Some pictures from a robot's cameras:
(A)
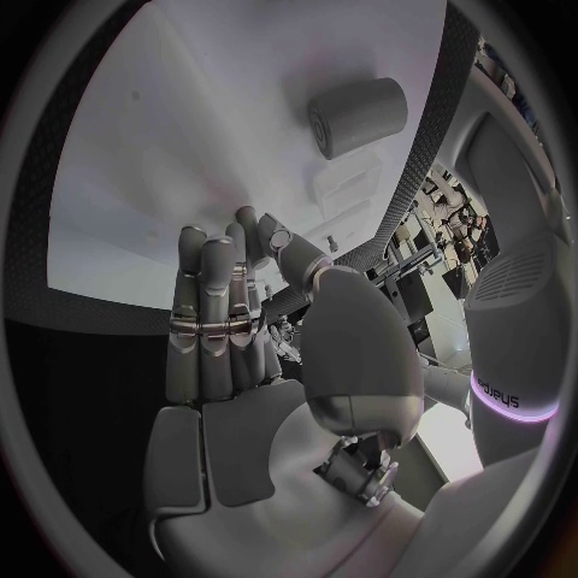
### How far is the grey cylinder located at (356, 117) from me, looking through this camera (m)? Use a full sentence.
In this image, the depth of the grey cylinder located at (356, 117) is roughly 0.063 metres.

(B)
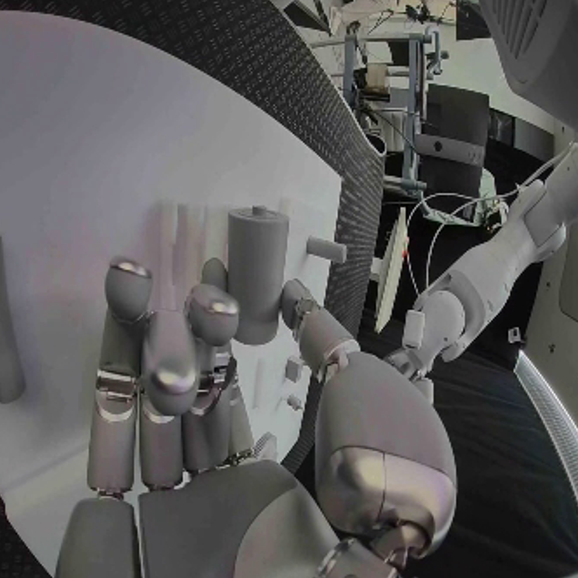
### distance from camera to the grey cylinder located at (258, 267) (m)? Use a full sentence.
The grey cylinder located at (258, 267) is at a depth of 0.119 metres.

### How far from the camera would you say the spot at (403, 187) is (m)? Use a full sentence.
The spot at (403, 187) is at a depth of 1.097 metres.

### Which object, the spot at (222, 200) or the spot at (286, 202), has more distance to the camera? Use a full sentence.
For the spot at (222, 200) versus the spot at (286, 202), the deeper object is the spot at (286, 202).

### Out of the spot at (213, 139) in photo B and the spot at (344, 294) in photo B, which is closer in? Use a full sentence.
Comparing the spot at (213, 139) in photo B with the spot at (344, 294) in photo B, the nearer to the camera is the spot at (213, 139) in photo B.

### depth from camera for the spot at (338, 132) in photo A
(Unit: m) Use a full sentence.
The spot at (338, 132) in photo A appears at a camera distance of 0.069 metres.

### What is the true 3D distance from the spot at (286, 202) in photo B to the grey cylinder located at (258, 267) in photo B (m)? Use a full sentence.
distance from the spot at (286, 202) in photo B to the grey cylinder located at (258, 267) in photo B is roughly 0.102 metres

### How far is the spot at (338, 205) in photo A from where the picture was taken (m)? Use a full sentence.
The depth of the spot at (338, 205) in photo A is 0.151 metres.

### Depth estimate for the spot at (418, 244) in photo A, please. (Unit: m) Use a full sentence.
The spot at (418, 244) in photo A has a depth from the camera of 1.156 metres.

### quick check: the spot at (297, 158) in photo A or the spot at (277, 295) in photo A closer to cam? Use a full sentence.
Between the spot at (297, 158) in photo A and the spot at (277, 295) in photo A, the one more in the foreground is the spot at (297, 158) in photo A.

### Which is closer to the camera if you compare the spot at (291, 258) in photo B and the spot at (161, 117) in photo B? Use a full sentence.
The spot at (291, 258) in photo B and the spot at (161, 117) in photo B differ in depth, and the closer of them is the spot at (161, 117) in photo B.

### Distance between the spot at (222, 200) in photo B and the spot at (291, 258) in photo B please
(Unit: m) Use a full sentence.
The distance separating the spot at (222, 200) in photo B and the spot at (291, 258) in photo B is roughly 0.095 metres.

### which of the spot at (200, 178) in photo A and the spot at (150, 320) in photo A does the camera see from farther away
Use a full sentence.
Comparing how far the spot at (200, 178) in photo A and the spot at (150, 320) in photo A are from the camera, the farther is the spot at (150, 320) in photo A.

